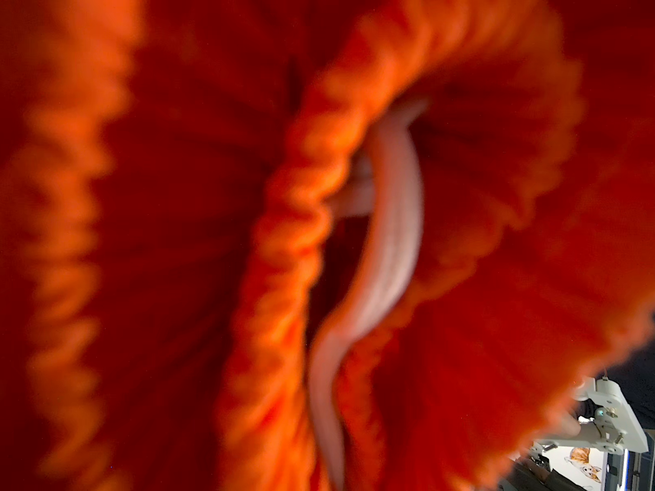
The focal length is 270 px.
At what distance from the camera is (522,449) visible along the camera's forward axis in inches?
2.15

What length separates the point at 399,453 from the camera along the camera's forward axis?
6.2 centimetres

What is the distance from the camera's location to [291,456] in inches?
2.22

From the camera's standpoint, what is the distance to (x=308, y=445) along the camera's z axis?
60mm

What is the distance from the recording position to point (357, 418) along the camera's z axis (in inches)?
2.47

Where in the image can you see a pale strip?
[393, 237]

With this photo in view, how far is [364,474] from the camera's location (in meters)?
0.06

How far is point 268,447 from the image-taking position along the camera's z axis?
2.06 inches
